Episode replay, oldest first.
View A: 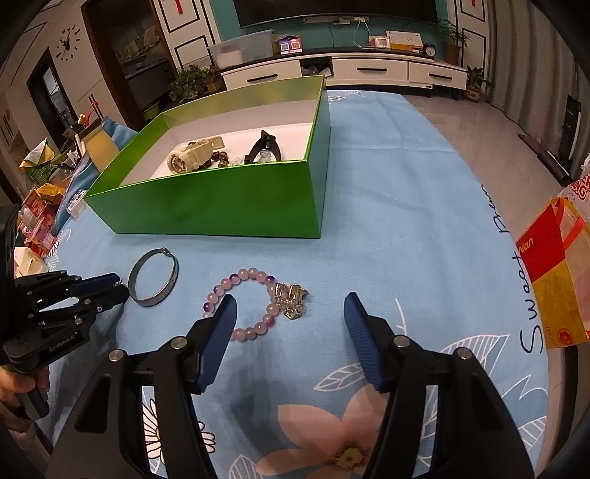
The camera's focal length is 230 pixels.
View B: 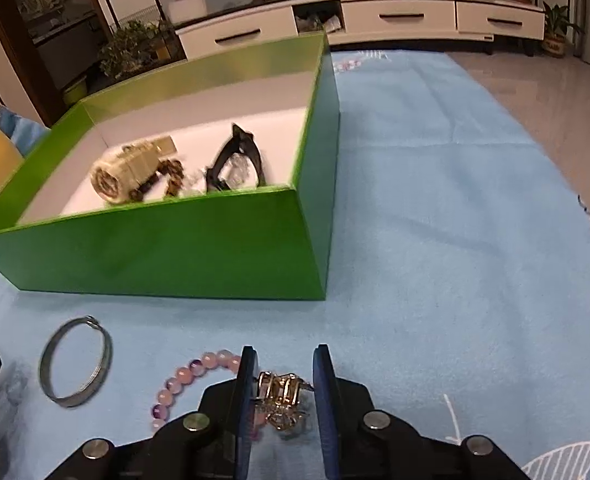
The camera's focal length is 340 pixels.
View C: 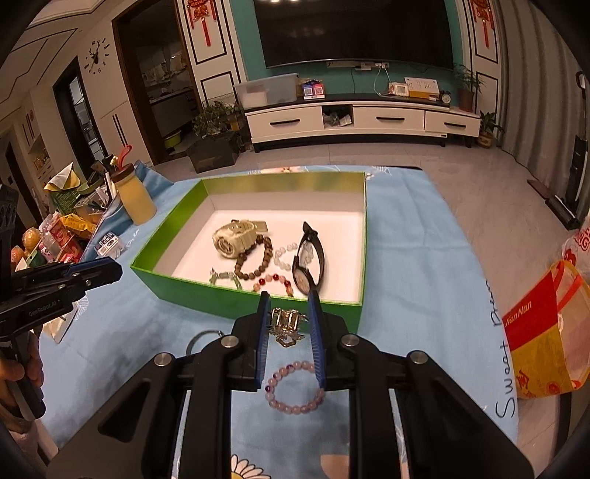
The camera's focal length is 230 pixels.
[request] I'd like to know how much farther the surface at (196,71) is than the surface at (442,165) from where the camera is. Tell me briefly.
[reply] 21.7 centimeters more distance.
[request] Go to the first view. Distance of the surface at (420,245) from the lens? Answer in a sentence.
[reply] It's about 15.5 centimeters away.
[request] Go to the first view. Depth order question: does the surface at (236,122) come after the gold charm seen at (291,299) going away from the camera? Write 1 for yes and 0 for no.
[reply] 1
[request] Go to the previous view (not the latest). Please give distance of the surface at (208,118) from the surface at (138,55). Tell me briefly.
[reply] Around 180.3 centimeters.
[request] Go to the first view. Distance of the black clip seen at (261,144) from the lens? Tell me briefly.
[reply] Estimated at 24.4 centimeters.
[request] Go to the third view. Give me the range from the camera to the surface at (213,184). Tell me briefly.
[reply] About 37.3 centimeters.
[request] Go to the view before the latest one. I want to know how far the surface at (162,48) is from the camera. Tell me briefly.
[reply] Roughly 161.7 centimeters.
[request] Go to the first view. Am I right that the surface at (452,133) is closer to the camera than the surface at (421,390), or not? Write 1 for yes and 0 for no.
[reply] 0
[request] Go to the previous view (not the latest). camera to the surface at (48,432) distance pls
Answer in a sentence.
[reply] The depth is 13.7 centimeters.
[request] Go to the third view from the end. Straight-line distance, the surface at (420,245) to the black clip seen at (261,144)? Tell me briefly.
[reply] About 19.6 centimeters, straight-line.
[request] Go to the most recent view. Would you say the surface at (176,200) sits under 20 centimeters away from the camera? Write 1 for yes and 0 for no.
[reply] 0
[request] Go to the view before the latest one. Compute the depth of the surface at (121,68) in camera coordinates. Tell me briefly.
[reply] 163.4 centimeters, roughly.
